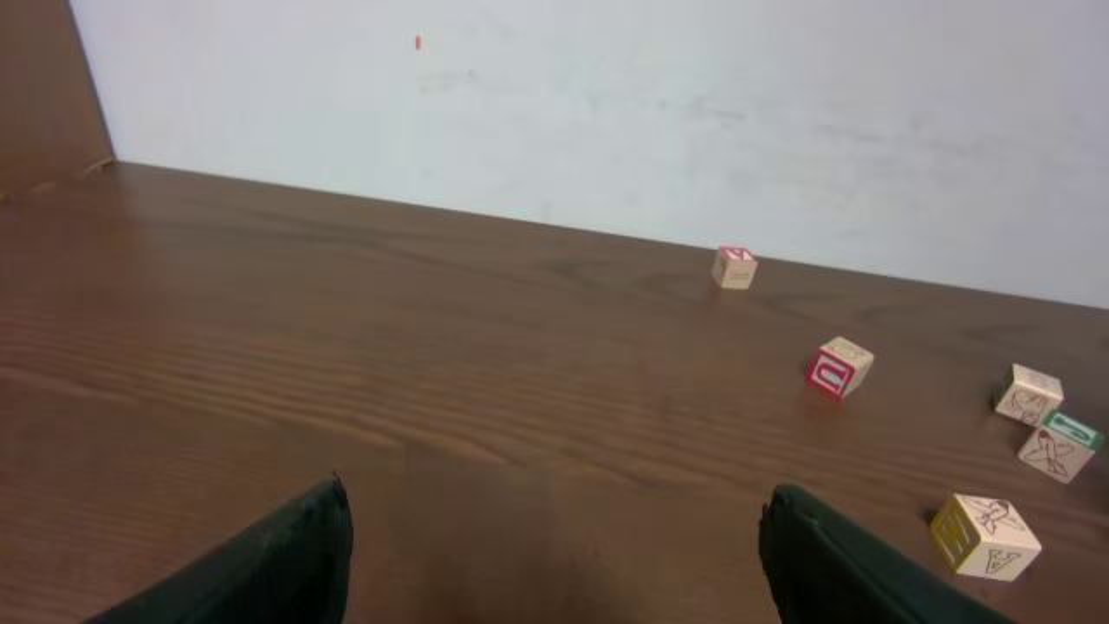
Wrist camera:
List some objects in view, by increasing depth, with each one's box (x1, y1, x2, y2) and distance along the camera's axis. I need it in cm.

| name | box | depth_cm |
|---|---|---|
| wooden alphabet block | [931, 494, 1041, 581] | 27.7 |
| wooden alphabet block | [1019, 409, 1104, 484] | 35.7 |
| wooden alphabet block | [995, 364, 1064, 426] | 40.0 |
| wooden alphabet block | [807, 338, 875, 399] | 40.3 |
| wooden alphabet block | [712, 246, 759, 289] | 52.6 |

